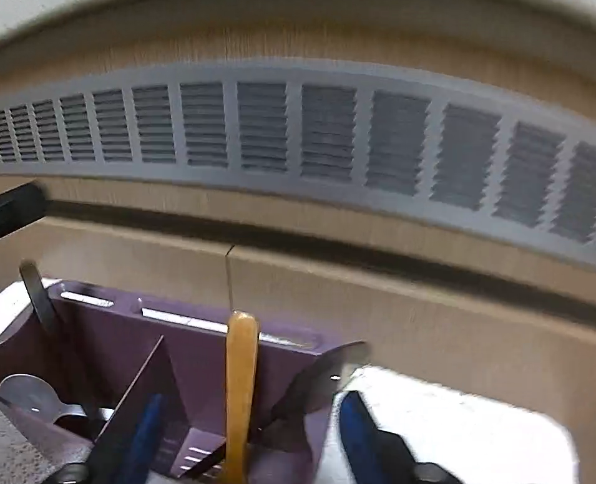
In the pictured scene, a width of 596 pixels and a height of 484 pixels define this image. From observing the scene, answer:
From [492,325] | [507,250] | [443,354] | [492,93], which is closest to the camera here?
[492,93]

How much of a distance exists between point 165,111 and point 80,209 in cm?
15.2

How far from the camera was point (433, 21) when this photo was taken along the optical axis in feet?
0.531

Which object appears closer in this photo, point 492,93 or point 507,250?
point 492,93

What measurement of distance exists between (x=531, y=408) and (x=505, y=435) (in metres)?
0.044

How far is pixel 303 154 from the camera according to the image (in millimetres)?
219

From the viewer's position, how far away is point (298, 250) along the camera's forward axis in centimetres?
26.7

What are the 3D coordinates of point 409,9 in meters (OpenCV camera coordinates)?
(0.059, -0.118, 0.162)

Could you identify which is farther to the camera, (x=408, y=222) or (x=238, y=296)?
(x=238, y=296)

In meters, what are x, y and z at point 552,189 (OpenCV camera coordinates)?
(0.144, -0.034, 0.181)

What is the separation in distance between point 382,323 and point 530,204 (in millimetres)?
132

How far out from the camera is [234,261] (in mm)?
278

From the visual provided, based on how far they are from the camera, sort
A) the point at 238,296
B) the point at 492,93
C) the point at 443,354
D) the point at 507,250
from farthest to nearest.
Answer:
the point at 238,296, the point at 443,354, the point at 507,250, the point at 492,93

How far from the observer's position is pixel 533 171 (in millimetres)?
181

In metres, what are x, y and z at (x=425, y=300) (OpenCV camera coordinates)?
(0.086, 0.037, 0.245)

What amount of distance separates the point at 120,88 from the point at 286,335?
195 millimetres

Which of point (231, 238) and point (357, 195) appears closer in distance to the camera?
point (357, 195)

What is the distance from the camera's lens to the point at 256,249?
0.905ft

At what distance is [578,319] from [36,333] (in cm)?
36.2

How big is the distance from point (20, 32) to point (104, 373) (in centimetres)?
26.3

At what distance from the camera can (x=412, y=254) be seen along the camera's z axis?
0.763ft

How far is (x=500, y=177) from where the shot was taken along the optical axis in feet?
0.623

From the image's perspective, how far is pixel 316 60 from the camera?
190mm
